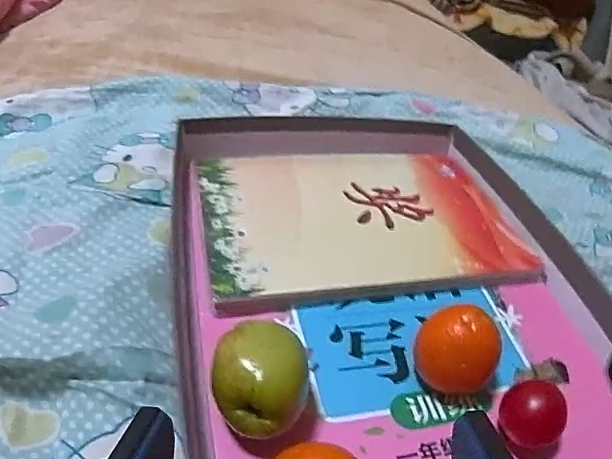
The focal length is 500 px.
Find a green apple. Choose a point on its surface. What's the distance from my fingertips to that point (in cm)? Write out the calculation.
Where the fingertips would meet: at (316, 417), depth ≈ 13.1 cm
Green apple: at (260, 379), depth ≈ 17.6 cm
Forward = object depth - fingertip depth = 17.6 - 13.1 = 4.5 cm
Right of the fingertips ≈ -2.0 cm
Down from the fingertips ≈ -0.2 cm
Distance = √(forward² + right² + down²) = √(4.5² + (-2.0)² + (-0.2)²) = 4.9 cm
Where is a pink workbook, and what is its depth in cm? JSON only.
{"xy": [592, 381], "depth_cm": 23.3}
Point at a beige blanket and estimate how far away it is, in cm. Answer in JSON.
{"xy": [232, 21], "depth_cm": 66.4}
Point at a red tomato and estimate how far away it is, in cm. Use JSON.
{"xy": [531, 413], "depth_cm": 18.9}
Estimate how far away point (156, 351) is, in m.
0.213
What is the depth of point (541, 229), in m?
0.300
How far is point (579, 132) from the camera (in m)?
0.494
